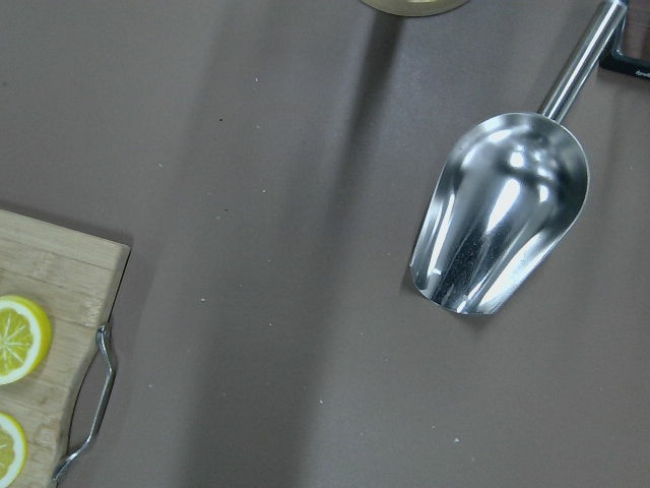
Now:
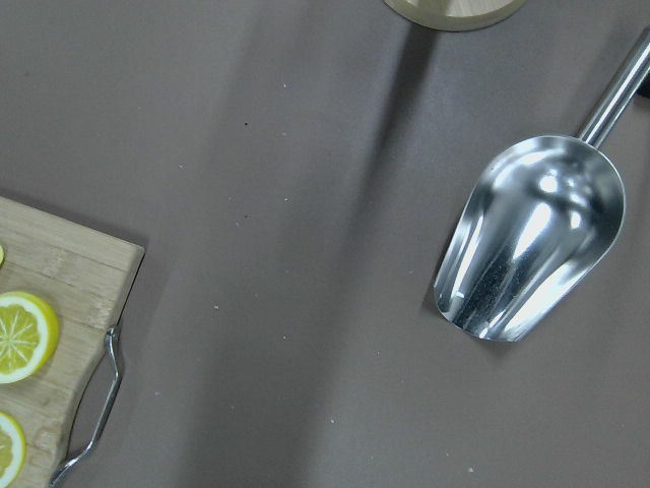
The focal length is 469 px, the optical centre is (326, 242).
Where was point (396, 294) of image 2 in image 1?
[376, 276]
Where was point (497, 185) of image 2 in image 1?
[466, 164]
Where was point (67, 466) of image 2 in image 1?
[68, 460]
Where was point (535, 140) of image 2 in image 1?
[501, 118]
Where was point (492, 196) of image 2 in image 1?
[461, 175]
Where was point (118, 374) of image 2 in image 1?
[111, 369]
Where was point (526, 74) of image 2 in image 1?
[491, 54]
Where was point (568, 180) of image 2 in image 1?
[534, 155]
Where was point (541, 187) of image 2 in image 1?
[510, 163]
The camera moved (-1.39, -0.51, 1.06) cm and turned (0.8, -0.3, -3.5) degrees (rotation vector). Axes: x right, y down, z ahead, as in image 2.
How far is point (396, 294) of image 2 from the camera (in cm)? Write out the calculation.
Same point in image 1: (376, 276)
Lens distortion: small
With the camera's turn undone = (376, 276) rotated by (-0.8, 0.3, 3.5) degrees = (376, 286)
Disparity in x = 376 - 396 = -20 px
Pixels from centre = 376 - 326 = 50 px
Depth = (focal length · move right - pixels from centre · move ahead) / disparity = (469 · (-1.39) - 50 · 1.06) / (-20) = (-651.91 - 53) / (-20) = -704.91 / (-20) = 35.2 cm
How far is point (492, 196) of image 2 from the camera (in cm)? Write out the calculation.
Same point in image 1: (461, 175)
Lens distortion: small
With the camera's turn undone = (461, 175) rotated by (-0.8, 0.3, 3.5) degrees = (467, 190)
Disparity in x = 467 - 492 = -25 px
Pixels from centre = 467 - 326 = 141 px
Depth = (focal length · move right - pixels from centre · move ahead) / disparity = (469 · (-1.39) - 141 · 1.06) / (-25) = (-651.91 - 149.46) / (-25) = -801.37 / (-25) = 32.1 cm
